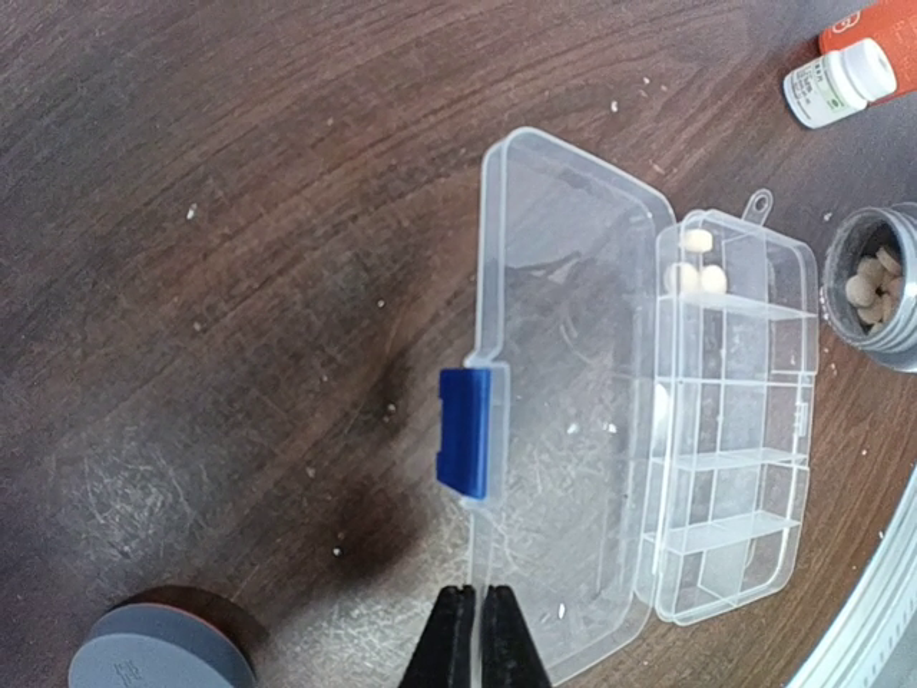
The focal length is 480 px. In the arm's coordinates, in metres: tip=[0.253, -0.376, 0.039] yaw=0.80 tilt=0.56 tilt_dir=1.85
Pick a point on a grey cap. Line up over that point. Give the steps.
Grey cap: pixel (141, 645)
Going straight down, the gripper lands at: (442, 561)
Offset right in the image ≈ -0.078 m
Offset up in the image ≈ -0.016 m
Image right, in the arm's axes = (cos(yaw), sin(yaw)) = (cos(0.80), sin(0.80)) = (0.697, 0.717)
Image up, in the arm's axes = (-sin(yaw), cos(yaw)) = (-0.717, 0.697)
Move = offset right × image right + offset up × image up = -0.078 × (0.697, 0.717) + (-0.016) × (-0.717, 0.697) = (-0.043, -0.067) m
New position = tip + move = (0.253, -0.376) + (-0.043, -0.067) = (0.210, -0.443) m
Length of the move = √((-0.043)² + (-0.067)²) = 0.080 m
Lined up before moving (within 0.02 m)? 0.080 ≥ 0.02, so no
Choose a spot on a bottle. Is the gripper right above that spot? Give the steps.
Bottle: pixel (836, 86)
Going straight down, the gripper lands at: (442, 561)
Offset right in the image ≈ 0.159 m
Offset up in the image ≈ 0.172 m
Image right, in the arm's axes = (cos(yaw), sin(yaw)) = (cos(0.80), sin(0.80)) = (0.697, 0.717)
Image up, in the arm's axes = (-sin(yaw), cos(yaw)) = (-0.717, 0.697)
Move = offset right × image right + offset up × image up = 0.159 × (0.697, 0.717) + 0.172 × (-0.717, 0.697) = (-0.013, 0.234) m
New position = tip + move = (0.253, -0.376) + (-0.013, 0.234) = (0.240, -0.142) m
Length of the move = √((-0.013)² + 0.234²) = 0.234 m
Lined up (within 0.02 m)? 0.234 ≥ 0.02, so no
